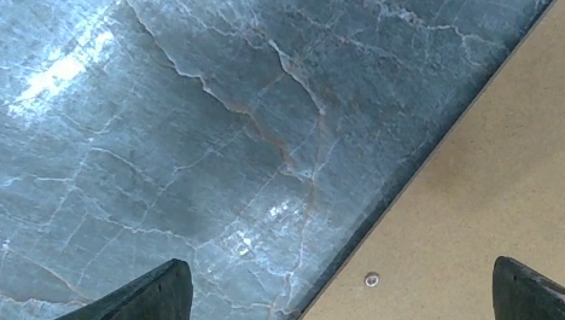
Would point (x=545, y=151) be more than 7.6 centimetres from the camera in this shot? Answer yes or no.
Yes
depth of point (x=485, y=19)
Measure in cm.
14.3
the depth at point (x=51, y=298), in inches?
6.8
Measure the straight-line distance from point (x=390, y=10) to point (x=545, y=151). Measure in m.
0.067
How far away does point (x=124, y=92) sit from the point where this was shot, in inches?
5.8
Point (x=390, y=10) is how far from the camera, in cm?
14.1
